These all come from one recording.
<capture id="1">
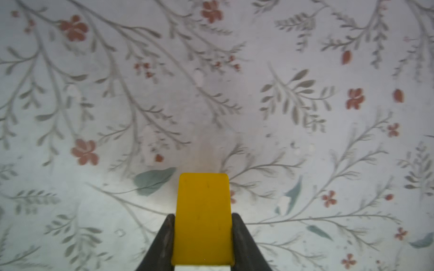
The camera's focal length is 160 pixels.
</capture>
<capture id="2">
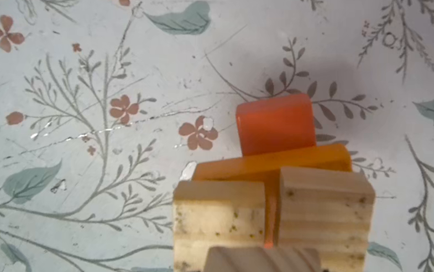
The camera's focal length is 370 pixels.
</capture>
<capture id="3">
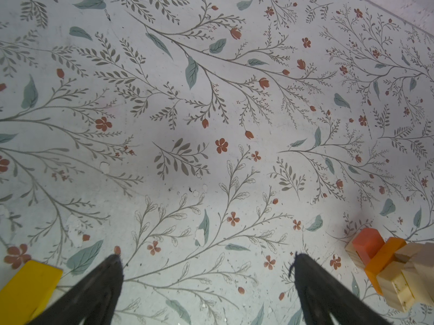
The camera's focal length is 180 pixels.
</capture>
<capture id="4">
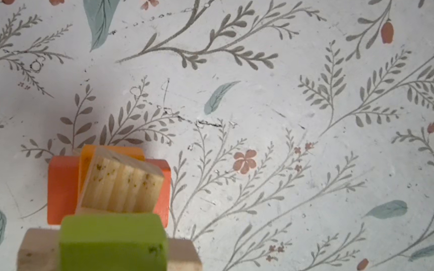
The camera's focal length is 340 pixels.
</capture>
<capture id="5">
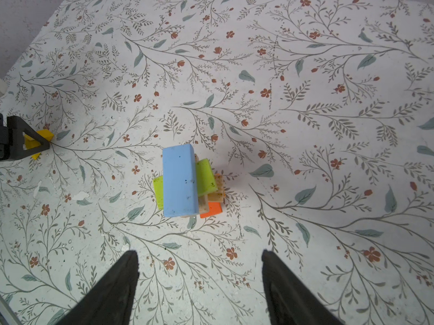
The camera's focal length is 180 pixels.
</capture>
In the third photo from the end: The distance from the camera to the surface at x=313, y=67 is 28 cm.
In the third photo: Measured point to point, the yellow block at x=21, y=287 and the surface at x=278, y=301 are 24 cm apart.
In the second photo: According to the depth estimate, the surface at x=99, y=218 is 20 cm from the camera.
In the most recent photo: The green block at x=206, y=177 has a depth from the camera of 17 cm.
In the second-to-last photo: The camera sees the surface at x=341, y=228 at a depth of 24 cm.
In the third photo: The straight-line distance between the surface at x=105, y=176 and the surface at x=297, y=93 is 26 cm.
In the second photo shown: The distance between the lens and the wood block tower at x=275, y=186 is 13 cm.
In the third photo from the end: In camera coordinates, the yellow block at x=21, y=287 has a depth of 14 cm.
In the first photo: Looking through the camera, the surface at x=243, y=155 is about 13 cm away.
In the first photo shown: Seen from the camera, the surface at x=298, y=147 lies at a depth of 13 cm.
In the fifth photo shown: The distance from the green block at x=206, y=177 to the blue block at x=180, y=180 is 3 cm.
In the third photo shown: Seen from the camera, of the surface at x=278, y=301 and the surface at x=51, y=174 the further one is the surface at x=278, y=301.
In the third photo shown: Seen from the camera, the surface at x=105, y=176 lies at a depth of 18 cm.
